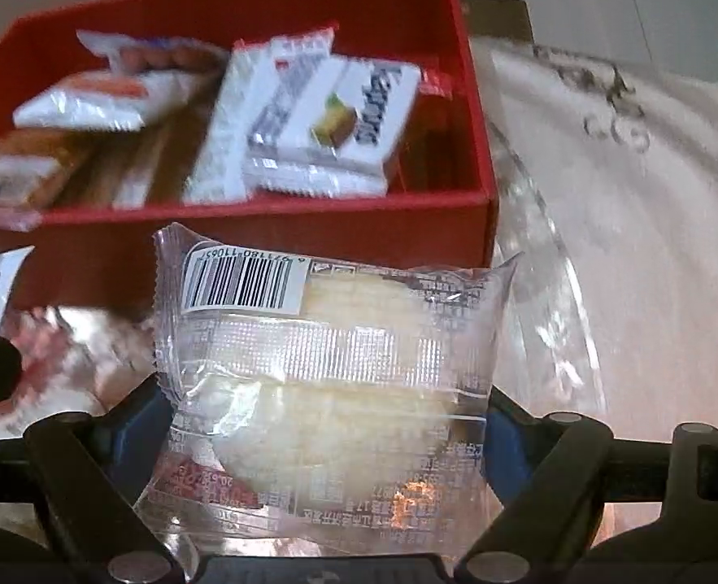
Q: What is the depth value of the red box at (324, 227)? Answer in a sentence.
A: The red box at (324, 227) has a depth from the camera of 21.8 cm.
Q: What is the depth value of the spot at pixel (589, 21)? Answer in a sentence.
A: The spot at pixel (589, 21) has a depth from the camera of 80.9 cm.
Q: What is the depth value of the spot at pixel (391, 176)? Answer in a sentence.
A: The spot at pixel (391, 176) has a depth from the camera of 22.3 cm.
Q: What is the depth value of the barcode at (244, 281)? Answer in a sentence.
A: The barcode at (244, 281) has a depth from the camera of 12.5 cm.
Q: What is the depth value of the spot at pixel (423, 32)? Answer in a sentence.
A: The spot at pixel (423, 32) has a depth from the camera of 34.3 cm.
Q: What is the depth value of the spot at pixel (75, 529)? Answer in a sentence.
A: The spot at pixel (75, 529) has a depth from the camera of 6.3 cm.
